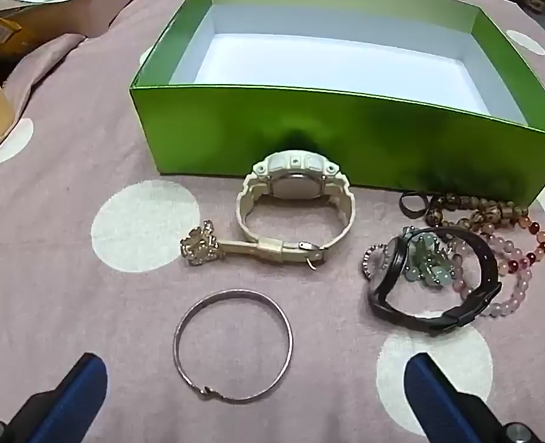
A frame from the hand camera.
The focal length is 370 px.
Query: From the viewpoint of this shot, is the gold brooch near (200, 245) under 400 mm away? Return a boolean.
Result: true
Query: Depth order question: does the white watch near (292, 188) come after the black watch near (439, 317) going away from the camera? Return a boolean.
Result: true
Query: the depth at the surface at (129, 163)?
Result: approximately 24.8 cm
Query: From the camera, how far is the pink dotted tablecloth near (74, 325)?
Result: approximately 18.0 cm
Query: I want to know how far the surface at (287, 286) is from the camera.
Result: approximately 19.7 cm
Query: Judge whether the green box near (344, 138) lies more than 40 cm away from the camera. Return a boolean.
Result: false
